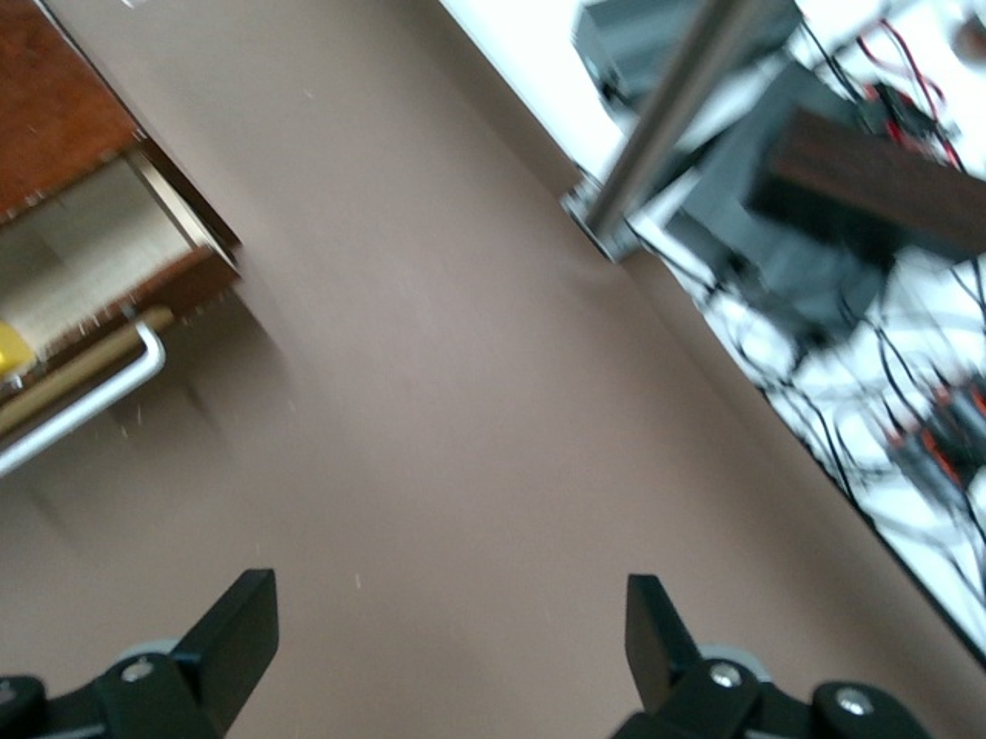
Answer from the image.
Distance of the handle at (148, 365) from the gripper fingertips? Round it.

The gap is 16 inches.

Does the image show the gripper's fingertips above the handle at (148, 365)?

No.

